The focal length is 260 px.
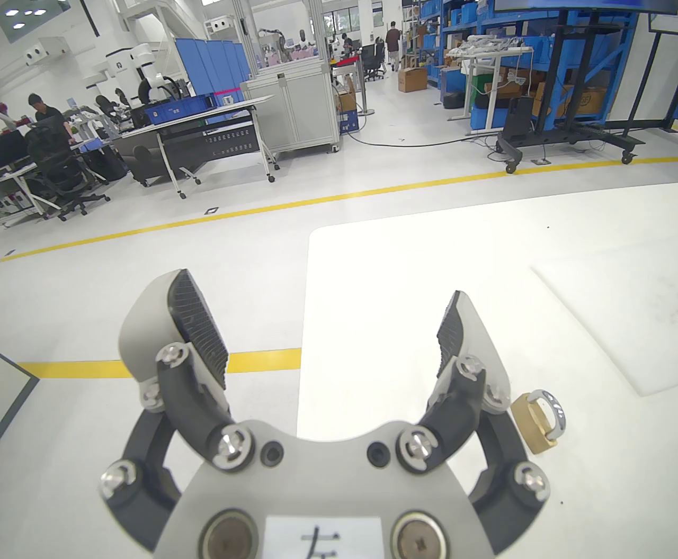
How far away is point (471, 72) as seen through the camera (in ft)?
7.88

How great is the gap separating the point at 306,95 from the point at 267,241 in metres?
1.66

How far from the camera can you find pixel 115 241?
7.080 ft

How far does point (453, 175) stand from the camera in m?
1.93

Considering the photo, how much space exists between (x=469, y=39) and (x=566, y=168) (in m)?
1.48

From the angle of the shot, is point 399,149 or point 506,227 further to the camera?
point 399,149

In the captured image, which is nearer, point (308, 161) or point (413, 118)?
point (308, 161)

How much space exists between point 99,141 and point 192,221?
249.4 cm

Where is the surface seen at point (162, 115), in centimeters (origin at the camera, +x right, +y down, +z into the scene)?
(-143.5, -144.6, 208.9)

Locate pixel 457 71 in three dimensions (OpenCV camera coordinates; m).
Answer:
(1.542, -2.524, 2.873)

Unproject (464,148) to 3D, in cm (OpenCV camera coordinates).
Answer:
(122.5, -120.9, 222.8)

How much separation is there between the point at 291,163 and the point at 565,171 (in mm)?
2357

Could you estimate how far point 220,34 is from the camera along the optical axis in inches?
283.51

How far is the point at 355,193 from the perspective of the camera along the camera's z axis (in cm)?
199.3

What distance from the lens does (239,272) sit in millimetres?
1557

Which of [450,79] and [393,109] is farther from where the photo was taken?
[393,109]

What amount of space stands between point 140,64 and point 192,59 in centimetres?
259.3

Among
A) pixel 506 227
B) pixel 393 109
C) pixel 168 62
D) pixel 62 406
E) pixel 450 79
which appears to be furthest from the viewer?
pixel 168 62

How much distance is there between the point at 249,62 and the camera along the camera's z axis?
2.26 m

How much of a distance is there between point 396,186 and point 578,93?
1.41 metres

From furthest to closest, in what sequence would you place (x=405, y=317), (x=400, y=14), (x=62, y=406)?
(x=400, y=14), (x=62, y=406), (x=405, y=317)

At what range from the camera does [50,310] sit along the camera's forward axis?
163.3 cm

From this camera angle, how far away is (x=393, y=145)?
2531 mm
